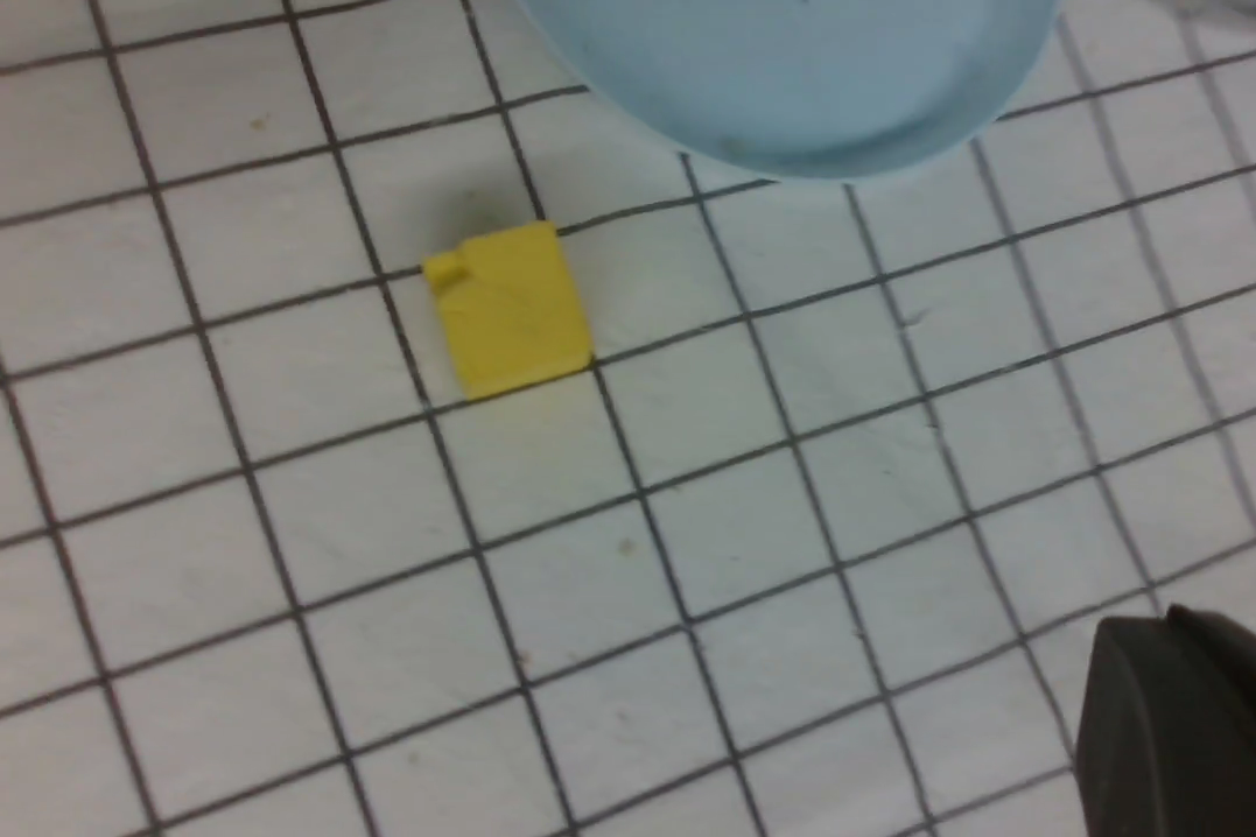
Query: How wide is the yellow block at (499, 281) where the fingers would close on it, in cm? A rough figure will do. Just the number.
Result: 4
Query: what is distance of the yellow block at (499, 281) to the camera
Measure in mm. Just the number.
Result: 279
